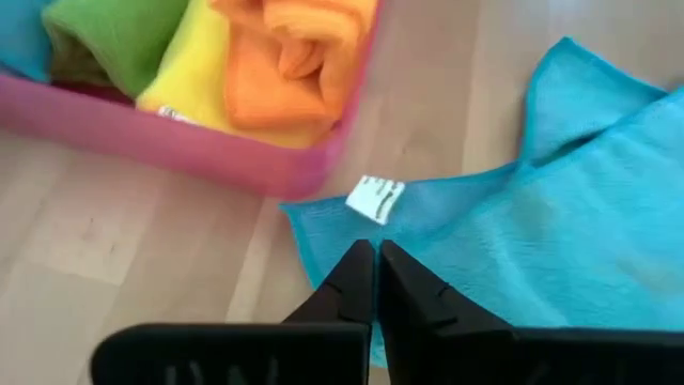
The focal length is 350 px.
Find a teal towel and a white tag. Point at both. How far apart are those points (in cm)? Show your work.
Teal towel: pixel (547, 233), depth: about 14.6 cm
White tag: pixel (371, 199), depth: about 16.4 cm
Difference in the image plane: about 7.5 cm
Depth difference = 16.4 - 14.6 = 1.8 cm
Distance = sqrt(difference in the image plane^2 + depth difference^2) = sqrt(7.5^2 + 1.8^2) = 7.7 cm
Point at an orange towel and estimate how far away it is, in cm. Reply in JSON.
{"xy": [297, 37], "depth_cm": 12.9}
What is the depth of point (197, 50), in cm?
15.4
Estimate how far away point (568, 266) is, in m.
0.14
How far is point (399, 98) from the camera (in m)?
0.20
